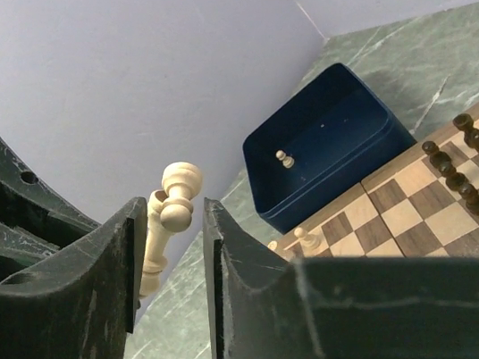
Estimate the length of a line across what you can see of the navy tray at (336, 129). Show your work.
True size ≈ 20.3 cm
Opposite edges: (251, 189), (379, 100)
Apparent size = √((379 - 251)² + (189 - 100)²) = 156 px
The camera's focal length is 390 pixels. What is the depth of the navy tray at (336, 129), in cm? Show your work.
Distance from the camera = focal length × true size / apparent size = 390 × 20.3 / 156 = 50.8 cm
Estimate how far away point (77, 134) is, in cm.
59.3
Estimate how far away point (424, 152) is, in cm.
37.1
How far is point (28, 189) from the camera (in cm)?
19.0
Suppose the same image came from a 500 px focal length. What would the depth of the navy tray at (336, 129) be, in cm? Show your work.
Distance from the camera = focal length × true size / apparent size = 500 × 20.3 / 156 = 65.1 cm
